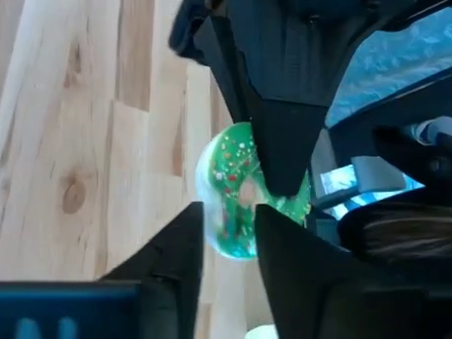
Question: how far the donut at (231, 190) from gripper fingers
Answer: 11 mm.

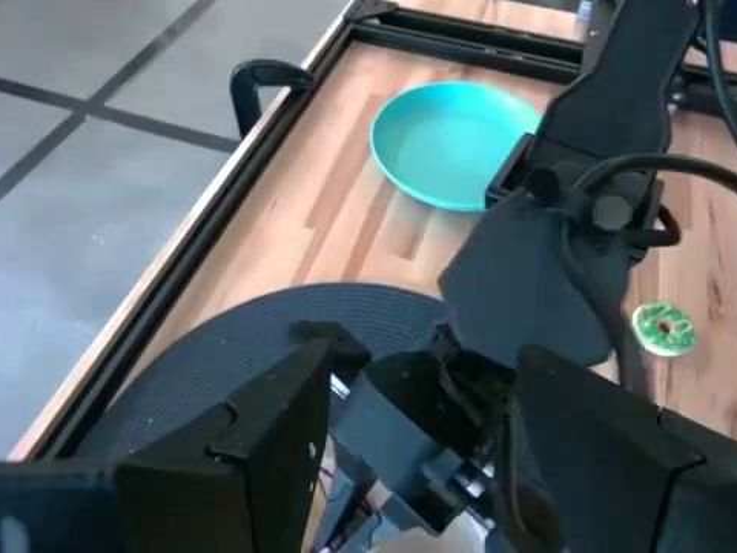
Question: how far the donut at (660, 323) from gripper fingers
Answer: 388 mm.

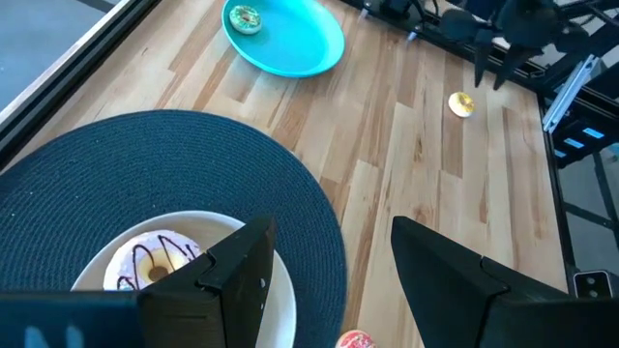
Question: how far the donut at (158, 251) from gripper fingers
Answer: 246 mm.

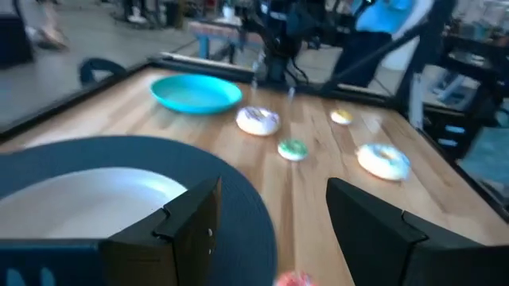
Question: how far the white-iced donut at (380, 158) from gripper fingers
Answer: 384 mm.

